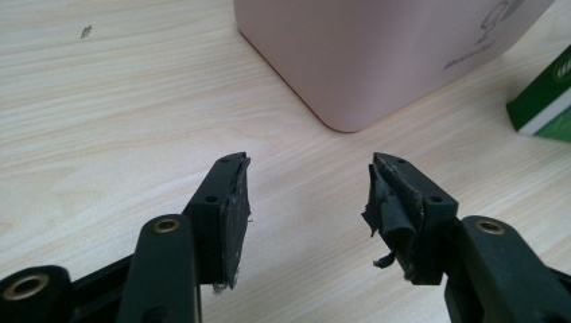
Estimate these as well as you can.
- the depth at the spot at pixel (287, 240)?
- 0.151 m.
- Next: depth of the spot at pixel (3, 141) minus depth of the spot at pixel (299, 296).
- 0.027 m.
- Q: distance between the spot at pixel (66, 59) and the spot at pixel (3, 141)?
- 0.072 m.
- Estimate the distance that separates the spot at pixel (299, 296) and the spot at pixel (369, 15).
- 0.131 m.
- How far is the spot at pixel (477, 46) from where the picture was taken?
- 0.191 m.
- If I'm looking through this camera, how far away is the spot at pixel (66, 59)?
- 0.203 m.
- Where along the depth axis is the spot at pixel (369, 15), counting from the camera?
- 0.127 m.
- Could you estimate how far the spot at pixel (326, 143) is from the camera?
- 0.187 m.
